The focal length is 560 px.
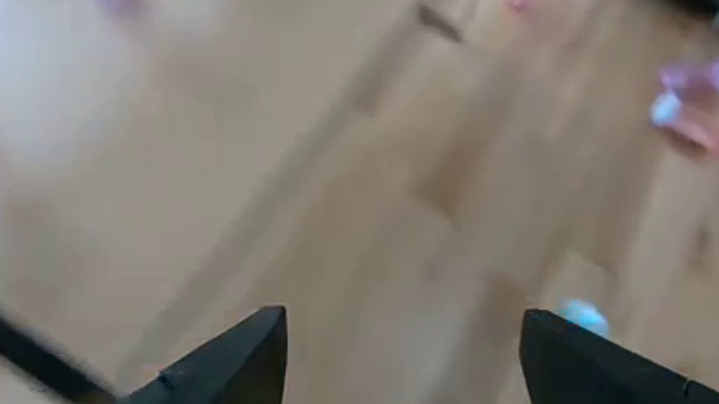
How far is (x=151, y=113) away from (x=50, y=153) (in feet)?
0.14

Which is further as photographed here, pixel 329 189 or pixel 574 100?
pixel 574 100

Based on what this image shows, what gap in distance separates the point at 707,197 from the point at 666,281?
97mm

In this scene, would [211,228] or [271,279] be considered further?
[271,279]

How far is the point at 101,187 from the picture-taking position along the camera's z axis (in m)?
0.22

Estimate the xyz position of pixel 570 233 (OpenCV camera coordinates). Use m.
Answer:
(0.161, 0.024, 0.418)

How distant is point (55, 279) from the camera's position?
7.96 inches

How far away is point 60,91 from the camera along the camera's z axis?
0.24 metres

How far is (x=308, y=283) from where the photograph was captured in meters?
0.37

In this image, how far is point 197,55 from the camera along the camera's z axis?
0.26 meters

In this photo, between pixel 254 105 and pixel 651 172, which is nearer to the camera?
pixel 254 105

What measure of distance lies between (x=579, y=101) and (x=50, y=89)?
0.41 meters

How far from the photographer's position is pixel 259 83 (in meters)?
0.26

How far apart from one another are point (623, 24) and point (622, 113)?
0.370 ft

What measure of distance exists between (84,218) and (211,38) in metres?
0.10

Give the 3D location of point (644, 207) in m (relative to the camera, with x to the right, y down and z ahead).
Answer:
(0.228, 0.005, 0.441)

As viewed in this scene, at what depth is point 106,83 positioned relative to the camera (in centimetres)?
24.4

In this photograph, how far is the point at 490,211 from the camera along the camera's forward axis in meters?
0.42

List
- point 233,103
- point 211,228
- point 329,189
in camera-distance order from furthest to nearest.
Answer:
1. point 329,189
2. point 233,103
3. point 211,228

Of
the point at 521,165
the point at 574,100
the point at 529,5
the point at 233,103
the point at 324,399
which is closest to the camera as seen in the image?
the point at 233,103

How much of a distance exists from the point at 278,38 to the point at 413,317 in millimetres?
199

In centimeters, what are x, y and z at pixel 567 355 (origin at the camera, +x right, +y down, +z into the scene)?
(3.3, 2.4, 8.5)

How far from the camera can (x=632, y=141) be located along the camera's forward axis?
473mm
